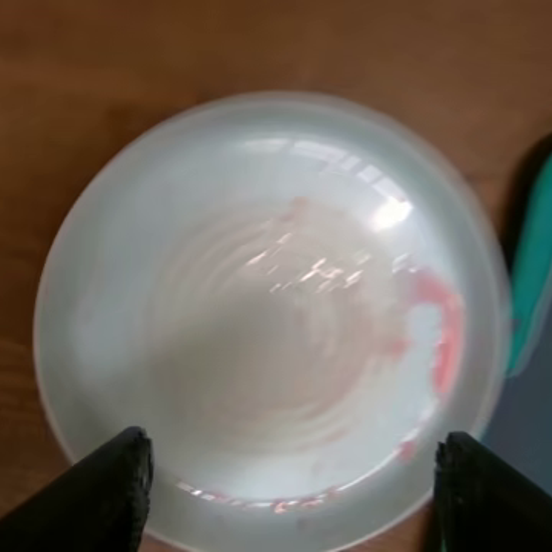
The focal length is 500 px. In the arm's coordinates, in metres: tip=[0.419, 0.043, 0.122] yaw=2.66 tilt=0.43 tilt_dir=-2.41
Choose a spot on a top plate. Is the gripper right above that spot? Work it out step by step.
Top plate: at (270, 307)
Going straight down, the gripper lands at: (249, 336)
Offset right in the image: about 0.010 m
Offset up in the image: about 0.014 m
Image right, in the arm's axes = (cos(yaw), sin(yaw)) = (cos(2.66), sin(2.66)) = (-0.886, 0.463)
Image up, in the arm's axes = (-sin(yaw), cos(yaw)) = (-0.463, -0.886)
Move = offset right * image right + offset up * image up = 0.010 * (-0.886, 0.463) + 0.014 * (-0.463, -0.886) = (-0.015, -0.008) m
Goal = tip + move = (0.419, 0.043) + (-0.015, -0.008) = (0.404, 0.035) m
Distance to move = sqrt((-0.015)^2 + (-0.008)^2) = 0.017 m
Lined up (within 0.02 m)? 0.017 < 0.02, so yes
